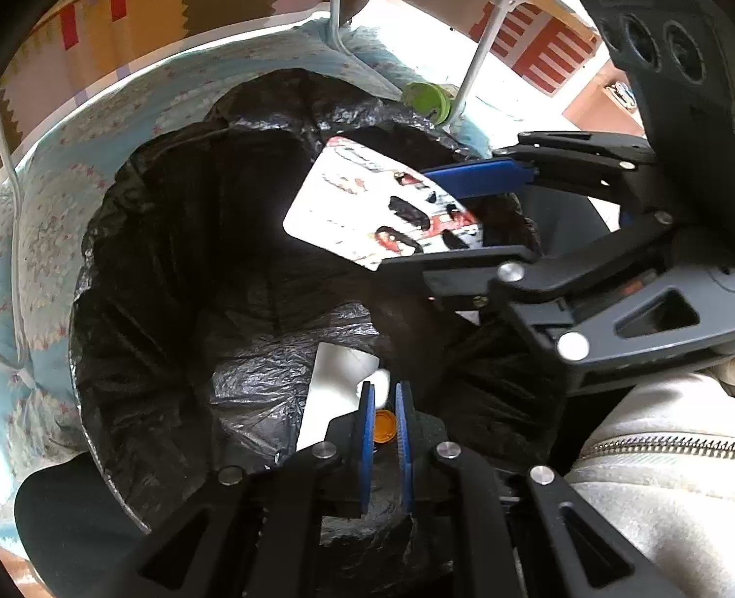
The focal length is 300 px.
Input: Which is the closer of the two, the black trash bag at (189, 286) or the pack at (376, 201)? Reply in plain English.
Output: Checking the black trash bag at (189, 286) against the pack at (376, 201), the one with less depth is the pack.
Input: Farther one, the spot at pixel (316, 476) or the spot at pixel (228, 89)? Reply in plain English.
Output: In this photo, of the spot at pixel (316, 476) and the spot at pixel (228, 89), the more distant one is the spot at pixel (228, 89).
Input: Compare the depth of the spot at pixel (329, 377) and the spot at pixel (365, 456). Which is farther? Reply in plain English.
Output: From the camera's viewpoint, the farther of the spot at pixel (329, 377) and the spot at pixel (365, 456) is the spot at pixel (329, 377).
